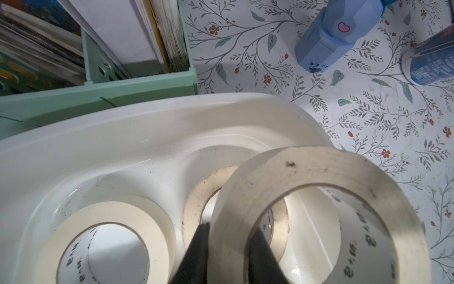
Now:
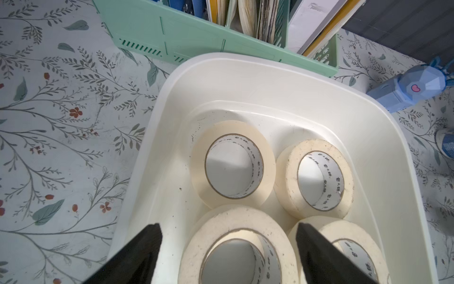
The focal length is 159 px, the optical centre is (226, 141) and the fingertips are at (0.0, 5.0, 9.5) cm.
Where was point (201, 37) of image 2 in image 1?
out of view
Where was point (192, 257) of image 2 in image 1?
out of view
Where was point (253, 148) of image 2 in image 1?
[130, 229]
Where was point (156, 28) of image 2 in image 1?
out of view
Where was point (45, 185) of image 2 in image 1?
out of view
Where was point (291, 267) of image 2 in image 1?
out of view
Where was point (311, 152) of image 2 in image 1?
[215, 192]
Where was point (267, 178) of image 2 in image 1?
[156, 264]
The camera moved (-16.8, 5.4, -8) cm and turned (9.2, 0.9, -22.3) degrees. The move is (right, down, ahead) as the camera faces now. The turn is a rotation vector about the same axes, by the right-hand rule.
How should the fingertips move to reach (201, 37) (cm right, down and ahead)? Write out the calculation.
In image 1: out of view, so can't triangulate
Depth ≈ 21.1 cm
Right of the camera ≈ -3.4 cm
Down from the camera ≈ -12.9 cm
From the fingertips = (right, down, depth) - fingertips = (-3.4, -12.9, 21.1) - (0.0, 5.0, 9.5) = (-3.4, -17.9, 11.6) cm
Between the fingers? no
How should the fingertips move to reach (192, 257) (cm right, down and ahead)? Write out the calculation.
In image 1: out of view, so can't triangulate
Depth ≈ 14.4 cm
Right of the camera ≈ -3.1 cm
Down from the camera ≈ 9.8 cm
From the fingertips = (right, down, depth) - fingertips = (-3.1, 9.8, 14.4) - (0.0, 5.0, 9.5) = (-3.1, 4.8, 4.9) cm
Between the fingers? no
